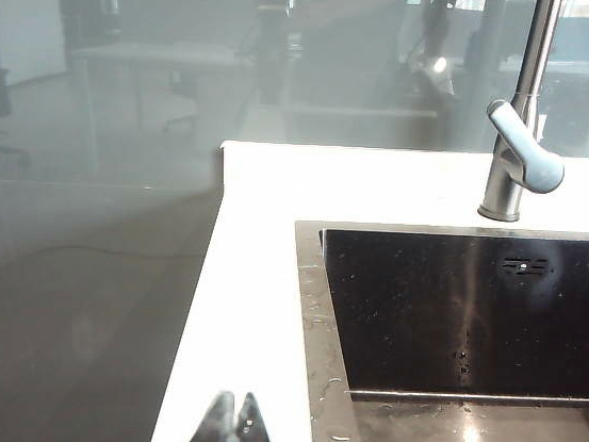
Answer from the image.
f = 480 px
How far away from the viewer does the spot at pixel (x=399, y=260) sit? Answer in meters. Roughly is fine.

The camera is 0.51 meters from the spot at pixel (x=399, y=260).

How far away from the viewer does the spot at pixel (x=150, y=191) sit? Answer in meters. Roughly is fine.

The camera is 0.63 meters from the spot at pixel (x=150, y=191).

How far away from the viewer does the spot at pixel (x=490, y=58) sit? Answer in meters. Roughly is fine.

The camera is 0.59 meters from the spot at pixel (x=490, y=58).

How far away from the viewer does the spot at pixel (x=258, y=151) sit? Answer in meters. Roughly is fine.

The camera is 0.61 meters from the spot at pixel (x=258, y=151).

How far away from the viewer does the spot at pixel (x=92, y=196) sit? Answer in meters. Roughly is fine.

The camera is 0.63 meters from the spot at pixel (x=92, y=196).

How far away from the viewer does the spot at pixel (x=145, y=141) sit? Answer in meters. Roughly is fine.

The camera is 0.60 meters from the spot at pixel (x=145, y=141).

